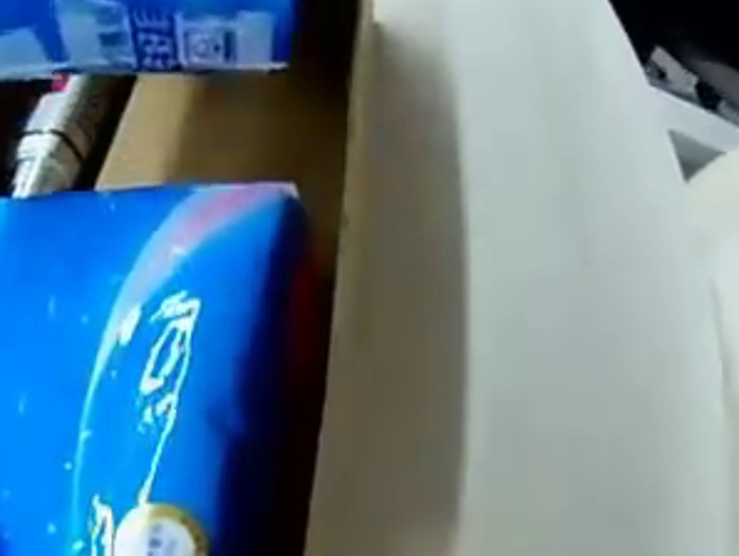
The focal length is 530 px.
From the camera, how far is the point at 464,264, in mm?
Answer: 180 mm
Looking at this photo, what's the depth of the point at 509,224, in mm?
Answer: 188 mm
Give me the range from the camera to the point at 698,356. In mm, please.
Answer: 167 mm
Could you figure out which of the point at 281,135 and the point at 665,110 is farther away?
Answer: the point at 665,110
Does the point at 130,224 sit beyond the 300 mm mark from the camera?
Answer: no
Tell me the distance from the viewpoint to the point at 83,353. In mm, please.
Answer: 101 mm
